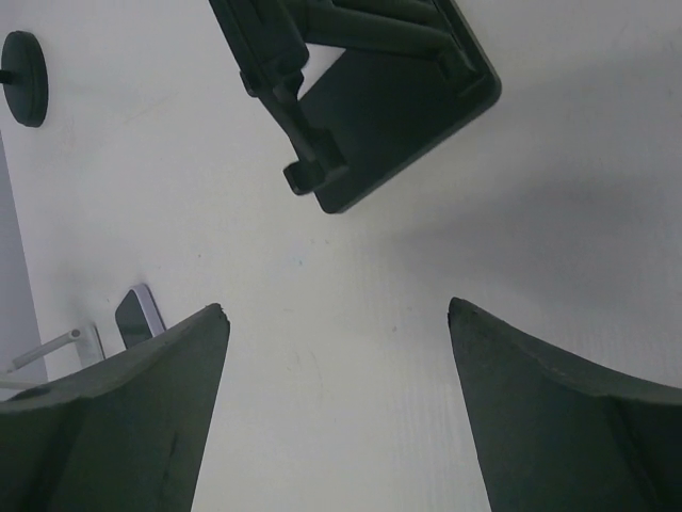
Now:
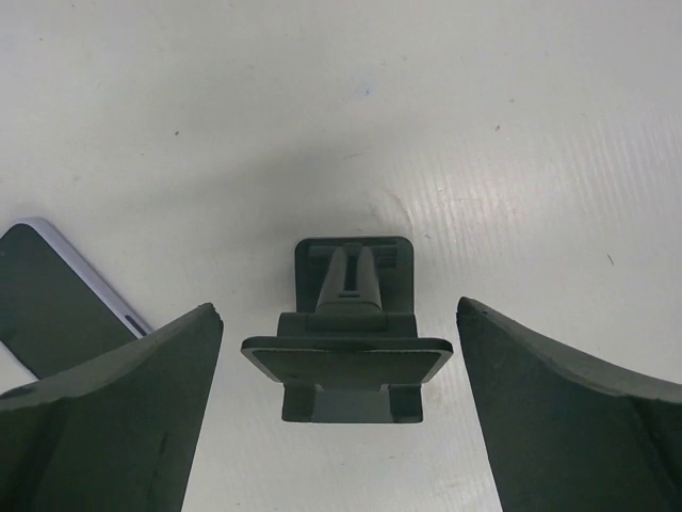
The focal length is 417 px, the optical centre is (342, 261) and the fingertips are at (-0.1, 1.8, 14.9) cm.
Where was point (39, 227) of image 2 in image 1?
[138, 293]
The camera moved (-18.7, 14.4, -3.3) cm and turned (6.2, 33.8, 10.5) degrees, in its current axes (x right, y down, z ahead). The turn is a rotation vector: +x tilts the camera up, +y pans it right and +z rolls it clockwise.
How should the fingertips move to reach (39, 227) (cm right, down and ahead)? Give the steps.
Same point in image 1: (138, 293)
Lens distortion: small
With the camera's turn undone = (138, 293) rotated by (-6.2, -33.8, -10.5) degrees = (-363, 488)
Disparity in x = -363 − 39 = -402 px
Pixels from centre = -363 − 342 = -705 px
Depth = (focal length × move right − pixels from centre × move ahead) ÷ disparity = (417 × (-18.7) − (-705) × (-3.3)) ÷ (-402) = (-7797.9 − 2326.5) ÷ (-402) = -10124.4 ÷ (-402) = 25.2 cm
Right of the camera ≈ -18.5 cm
Down from the camera ≈ -2.1 cm
From the fingertips = (right, down, depth) − fingertips = (-18.5, -2.1, 25.2) − (-0.1, 1.8, 14.9) = (-18.4, -3.9, 10.3) cm
Between the fingers? no
